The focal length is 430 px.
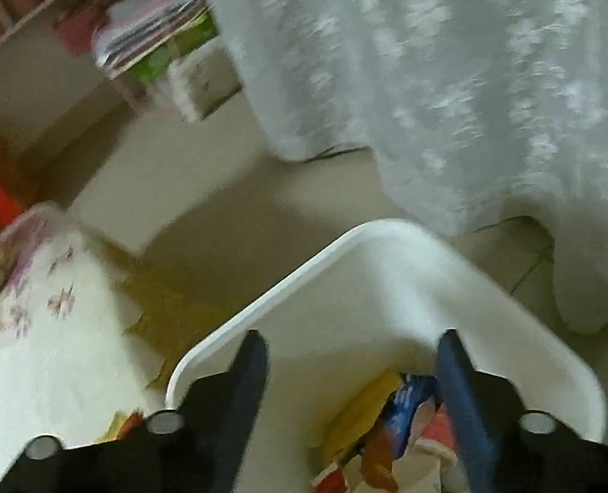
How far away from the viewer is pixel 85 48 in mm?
974

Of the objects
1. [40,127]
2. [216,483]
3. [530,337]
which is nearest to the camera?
[216,483]

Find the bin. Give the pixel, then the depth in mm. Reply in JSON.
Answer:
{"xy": [375, 226], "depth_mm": 310}

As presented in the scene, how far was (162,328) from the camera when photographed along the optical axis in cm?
37.4

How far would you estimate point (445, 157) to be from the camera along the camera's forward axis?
439mm

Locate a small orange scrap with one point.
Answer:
(130, 418)

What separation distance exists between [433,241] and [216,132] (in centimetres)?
77.2

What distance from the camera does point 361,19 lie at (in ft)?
1.22

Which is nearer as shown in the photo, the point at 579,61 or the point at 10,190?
the point at 579,61

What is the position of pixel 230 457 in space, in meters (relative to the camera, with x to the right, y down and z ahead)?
(-0.016, 0.043, 0.081)

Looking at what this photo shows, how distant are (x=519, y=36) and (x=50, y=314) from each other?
1.733 feet

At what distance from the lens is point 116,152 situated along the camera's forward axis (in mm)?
1085

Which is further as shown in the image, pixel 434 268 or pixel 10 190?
pixel 10 190

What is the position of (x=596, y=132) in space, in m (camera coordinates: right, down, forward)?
(0.209, -0.083, 0.251)

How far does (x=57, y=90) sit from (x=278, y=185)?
890 millimetres

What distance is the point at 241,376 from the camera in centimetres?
9.8

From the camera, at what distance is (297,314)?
1.069 feet

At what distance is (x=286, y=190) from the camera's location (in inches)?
29.57

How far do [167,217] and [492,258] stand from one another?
0.61m
